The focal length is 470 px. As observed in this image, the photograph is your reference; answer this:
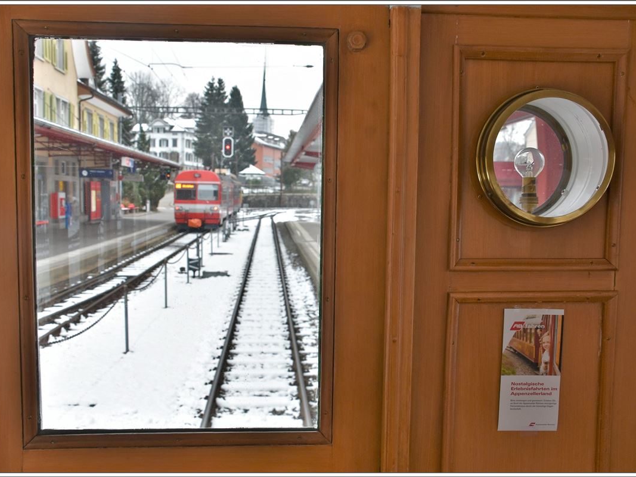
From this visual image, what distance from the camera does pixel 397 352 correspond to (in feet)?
5.10

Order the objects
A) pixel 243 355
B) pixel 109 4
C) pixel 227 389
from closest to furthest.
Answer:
pixel 109 4 < pixel 227 389 < pixel 243 355

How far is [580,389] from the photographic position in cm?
166

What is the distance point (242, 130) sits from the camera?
15.5 m

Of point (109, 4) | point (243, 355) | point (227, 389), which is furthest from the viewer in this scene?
point (243, 355)

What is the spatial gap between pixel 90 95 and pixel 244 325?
5.96 metres

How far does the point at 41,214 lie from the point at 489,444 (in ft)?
6.24

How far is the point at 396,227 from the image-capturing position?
1514 mm

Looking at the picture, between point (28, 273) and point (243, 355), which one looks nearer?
point (28, 273)

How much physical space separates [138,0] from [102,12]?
118 millimetres

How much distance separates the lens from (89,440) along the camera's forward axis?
5.14ft

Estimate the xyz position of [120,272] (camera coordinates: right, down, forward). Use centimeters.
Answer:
(-447, 78, 1048)

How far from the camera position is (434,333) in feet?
5.25

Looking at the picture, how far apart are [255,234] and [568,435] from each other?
56.3ft

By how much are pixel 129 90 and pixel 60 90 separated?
7.15 m

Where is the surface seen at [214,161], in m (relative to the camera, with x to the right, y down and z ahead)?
(-3.57, -2.67, 16.06)

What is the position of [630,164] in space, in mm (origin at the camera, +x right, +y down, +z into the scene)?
(1058, -251, 1600)

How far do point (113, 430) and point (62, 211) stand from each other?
8119 mm

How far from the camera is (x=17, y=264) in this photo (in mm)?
1469

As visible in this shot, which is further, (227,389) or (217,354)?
(217,354)

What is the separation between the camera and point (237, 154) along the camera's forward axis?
52.1 ft

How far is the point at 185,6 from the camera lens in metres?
1.47
